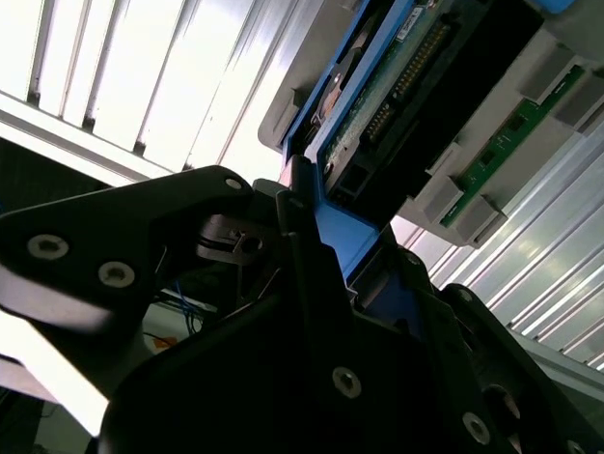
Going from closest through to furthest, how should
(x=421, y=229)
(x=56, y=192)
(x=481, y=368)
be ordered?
(x=481, y=368), (x=421, y=229), (x=56, y=192)

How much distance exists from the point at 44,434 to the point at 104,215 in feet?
7.375

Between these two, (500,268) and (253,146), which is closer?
(253,146)

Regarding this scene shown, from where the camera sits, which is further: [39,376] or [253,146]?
[253,146]

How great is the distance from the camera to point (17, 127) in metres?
0.287

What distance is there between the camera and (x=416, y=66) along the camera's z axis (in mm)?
107

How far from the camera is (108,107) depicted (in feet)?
0.922

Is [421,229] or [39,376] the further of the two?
[421,229]

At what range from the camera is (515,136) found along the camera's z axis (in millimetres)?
264

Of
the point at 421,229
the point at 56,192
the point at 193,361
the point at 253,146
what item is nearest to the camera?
the point at 193,361

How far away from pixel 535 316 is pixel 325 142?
356 millimetres

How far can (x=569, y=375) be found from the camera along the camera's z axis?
17.33 inches

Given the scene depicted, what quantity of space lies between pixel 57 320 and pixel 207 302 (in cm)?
117.9

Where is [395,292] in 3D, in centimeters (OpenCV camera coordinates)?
(2.7, 1.9, 11.2)

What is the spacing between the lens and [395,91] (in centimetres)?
11.2

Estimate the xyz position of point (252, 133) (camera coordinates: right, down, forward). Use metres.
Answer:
(-0.038, -0.071, 0.292)

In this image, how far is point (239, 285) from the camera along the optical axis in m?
0.108

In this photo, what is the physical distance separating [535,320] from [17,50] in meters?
0.509

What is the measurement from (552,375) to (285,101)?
433 millimetres

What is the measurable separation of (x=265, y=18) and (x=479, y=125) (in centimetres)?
16.8

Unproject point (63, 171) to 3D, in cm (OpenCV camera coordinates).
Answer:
(-75.2, -17.5, 119.2)

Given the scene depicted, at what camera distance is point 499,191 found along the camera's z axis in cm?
30.7

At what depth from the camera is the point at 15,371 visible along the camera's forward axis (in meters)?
0.074
